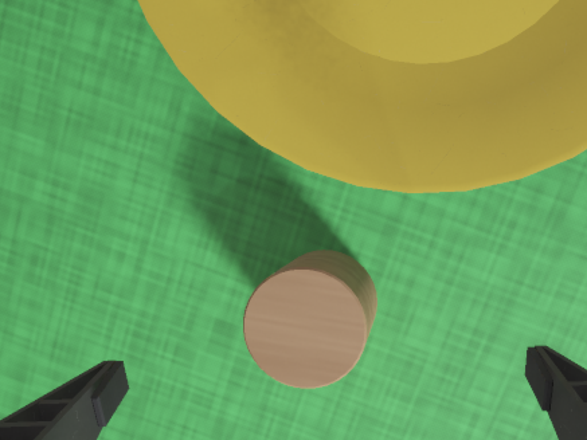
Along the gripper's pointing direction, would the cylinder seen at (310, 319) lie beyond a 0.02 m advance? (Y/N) Y.
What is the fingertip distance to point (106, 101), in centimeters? Something like 16.5 cm.
